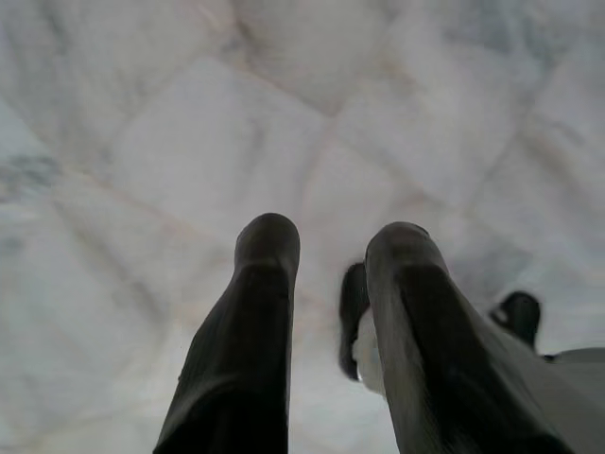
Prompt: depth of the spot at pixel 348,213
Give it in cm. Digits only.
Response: 67.4

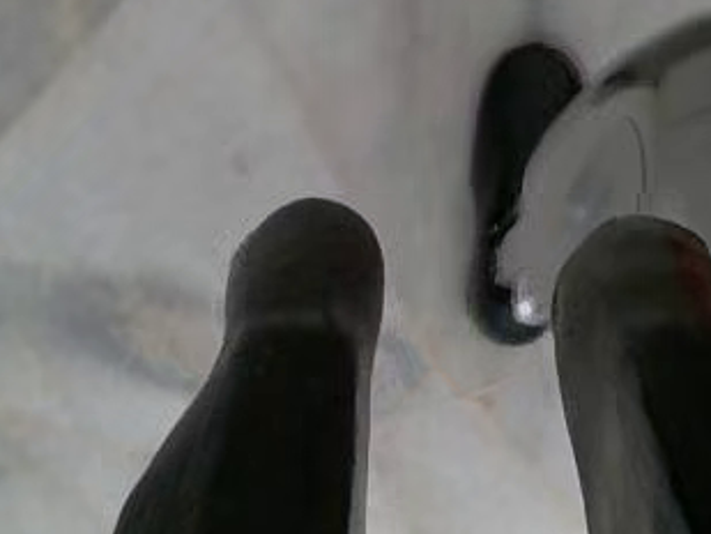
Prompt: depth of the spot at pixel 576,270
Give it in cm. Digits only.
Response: 9.6

